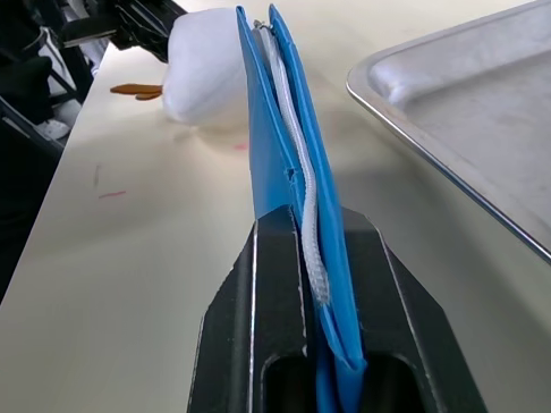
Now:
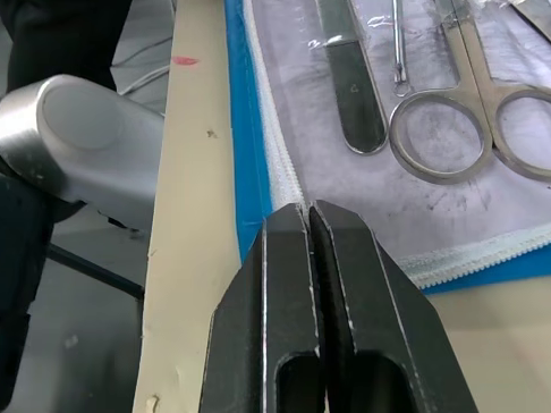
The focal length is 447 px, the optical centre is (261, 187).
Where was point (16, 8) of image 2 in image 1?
out of view
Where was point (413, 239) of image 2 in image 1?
out of view
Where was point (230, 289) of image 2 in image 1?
on the gripper
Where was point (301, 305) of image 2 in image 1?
on the gripper
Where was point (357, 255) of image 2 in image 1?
on the gripper
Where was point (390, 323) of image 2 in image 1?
on the gripper
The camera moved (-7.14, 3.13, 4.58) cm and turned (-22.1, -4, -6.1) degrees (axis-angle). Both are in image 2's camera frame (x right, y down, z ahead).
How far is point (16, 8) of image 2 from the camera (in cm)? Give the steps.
Same point in image 1: out of view, so can't triangulate
Estimated depth ≈ 79.8 cm
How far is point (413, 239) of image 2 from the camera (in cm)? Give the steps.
Same point in image 1: out of view, so can't triangulate
Estimated depth ≈ 9.8 cm
